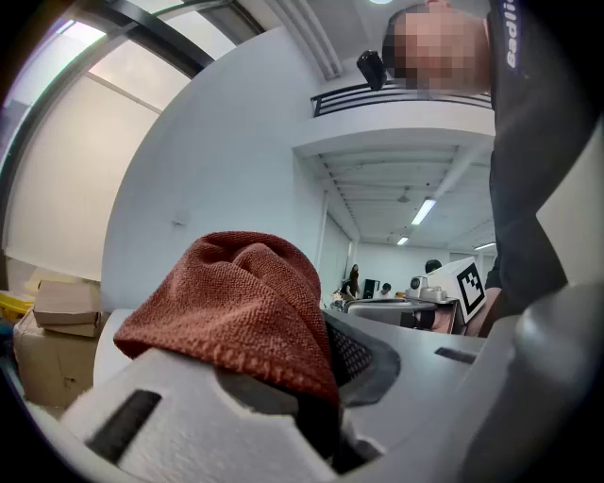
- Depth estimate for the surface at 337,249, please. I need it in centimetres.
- About 351.9cm.
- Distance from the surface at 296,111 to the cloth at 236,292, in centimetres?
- About 213.9cm.
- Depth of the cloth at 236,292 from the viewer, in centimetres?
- About 7.1cm.
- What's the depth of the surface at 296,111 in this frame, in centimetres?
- About 143.1cm.
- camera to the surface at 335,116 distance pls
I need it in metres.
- About 1.206m.
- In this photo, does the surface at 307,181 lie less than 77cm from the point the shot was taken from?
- Nope.
